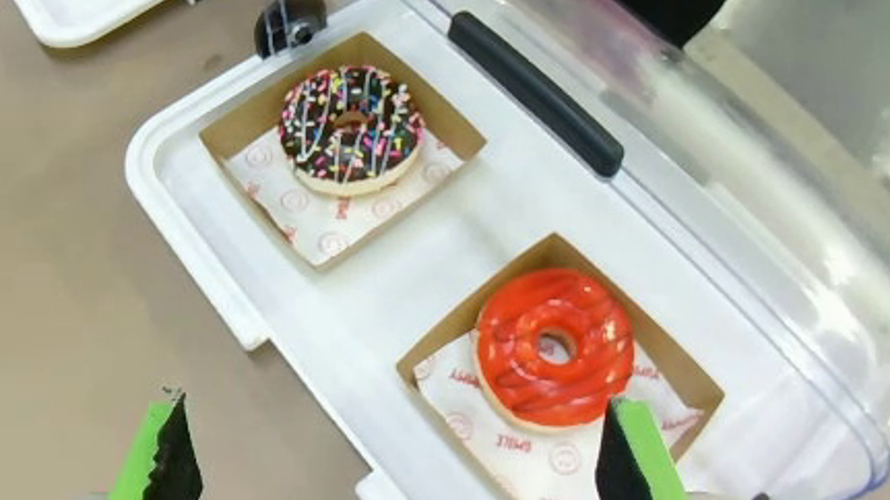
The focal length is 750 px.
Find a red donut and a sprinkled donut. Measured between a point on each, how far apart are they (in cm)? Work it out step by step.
Red donut: at (566, 306), depth ~ 40.8 cm
Sprinkled donut: at (350, 122), depth ~ 47.9 cm
Offset across the image ~ 16.6 cm
Depth offset = 47.9 - 40.8 = 7.1 cm
Straight-line distance = sqrt(offset across the image**2 + depth offset**2) = sqrt(16.6**2 + 7.1**2) = 18.1 cm
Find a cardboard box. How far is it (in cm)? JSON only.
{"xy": [690, 381], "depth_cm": 40.2}
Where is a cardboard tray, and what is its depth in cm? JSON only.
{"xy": [236, 131], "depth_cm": 49.6}
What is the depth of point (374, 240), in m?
0.47
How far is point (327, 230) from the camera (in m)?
0.47
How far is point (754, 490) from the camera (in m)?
0.38
